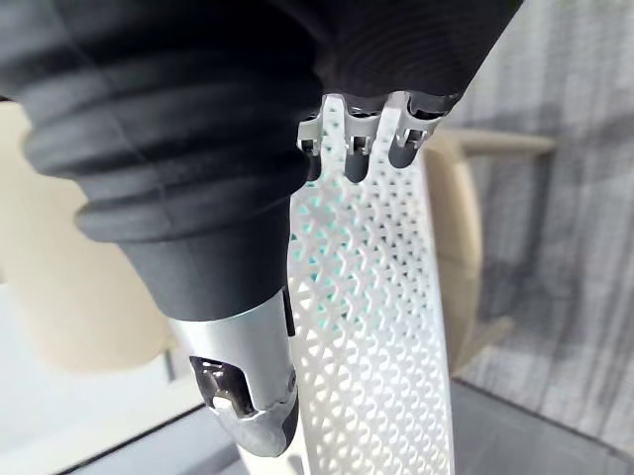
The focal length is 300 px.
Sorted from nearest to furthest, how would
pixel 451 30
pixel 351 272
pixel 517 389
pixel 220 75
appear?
pixel 220 75, pixel 451 30, pixel 351 272, pixel 517 389

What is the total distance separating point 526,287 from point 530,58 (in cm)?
42.0

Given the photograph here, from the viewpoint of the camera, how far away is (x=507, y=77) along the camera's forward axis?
54.9 centimetres

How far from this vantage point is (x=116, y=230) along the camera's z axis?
0.177ft

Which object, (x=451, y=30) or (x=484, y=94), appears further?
(x=484, y=94)

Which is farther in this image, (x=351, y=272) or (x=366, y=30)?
(x=351, y=272)

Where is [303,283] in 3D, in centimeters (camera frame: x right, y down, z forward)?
(-0.3, 2.1, 17.8)

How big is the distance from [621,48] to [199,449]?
0.95m

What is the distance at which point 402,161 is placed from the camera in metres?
0.17

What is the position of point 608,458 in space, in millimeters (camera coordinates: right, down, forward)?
(542, 382, 520)

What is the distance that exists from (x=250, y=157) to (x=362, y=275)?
149 millimetres

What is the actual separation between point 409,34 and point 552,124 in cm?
62.9

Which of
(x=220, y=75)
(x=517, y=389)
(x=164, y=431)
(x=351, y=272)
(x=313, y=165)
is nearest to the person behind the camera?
(x=220, y=75)

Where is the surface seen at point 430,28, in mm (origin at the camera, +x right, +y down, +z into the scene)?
(26, -47, 64)

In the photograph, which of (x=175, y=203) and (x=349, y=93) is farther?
(x=349, y=93)

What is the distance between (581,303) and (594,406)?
20.3 cm

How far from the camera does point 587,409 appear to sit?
0.56m

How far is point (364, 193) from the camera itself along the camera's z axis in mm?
191

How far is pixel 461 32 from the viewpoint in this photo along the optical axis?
6.6 cm

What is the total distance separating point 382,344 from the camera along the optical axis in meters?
0.21

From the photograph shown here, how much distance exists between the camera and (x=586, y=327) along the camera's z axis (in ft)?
1.77

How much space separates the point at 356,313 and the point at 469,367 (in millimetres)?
682

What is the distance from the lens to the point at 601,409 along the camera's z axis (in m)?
0.55
